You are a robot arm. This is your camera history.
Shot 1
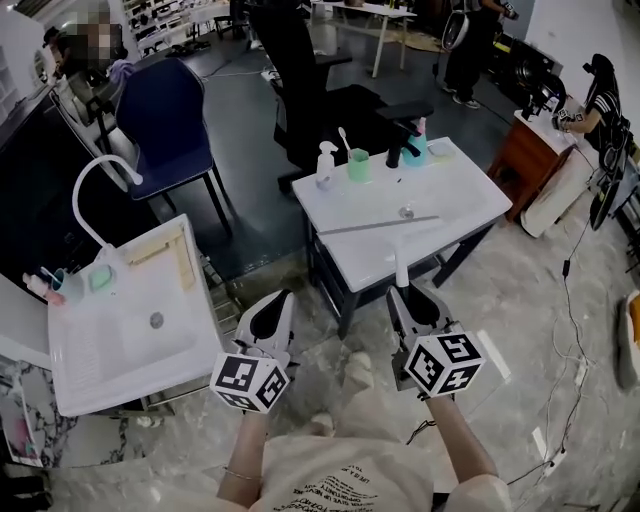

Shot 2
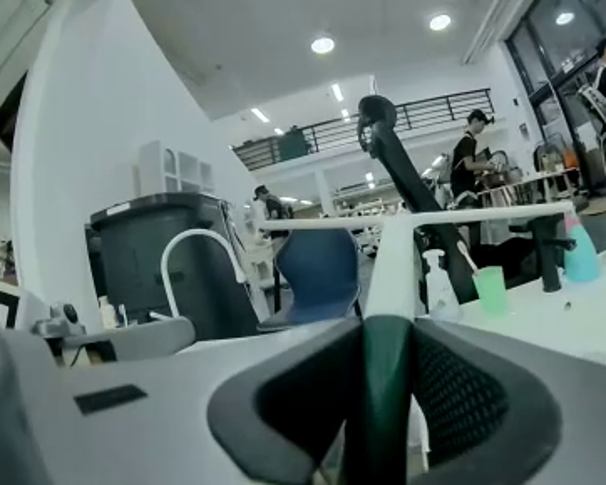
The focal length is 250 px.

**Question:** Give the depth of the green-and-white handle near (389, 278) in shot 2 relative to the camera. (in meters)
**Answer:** ~0.11 m

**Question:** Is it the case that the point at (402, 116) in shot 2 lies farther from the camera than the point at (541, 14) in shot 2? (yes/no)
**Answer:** Yes

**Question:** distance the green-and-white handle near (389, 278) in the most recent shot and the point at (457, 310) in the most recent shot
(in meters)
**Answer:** ~0.45 m

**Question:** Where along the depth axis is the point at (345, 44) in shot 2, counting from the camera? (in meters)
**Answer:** ~4.45 m

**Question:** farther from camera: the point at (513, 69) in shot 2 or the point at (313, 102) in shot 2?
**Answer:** The point at (313, 102) in shot 2

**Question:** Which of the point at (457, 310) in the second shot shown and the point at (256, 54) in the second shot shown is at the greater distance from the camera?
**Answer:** The point at (256, 54) in the second shot shown

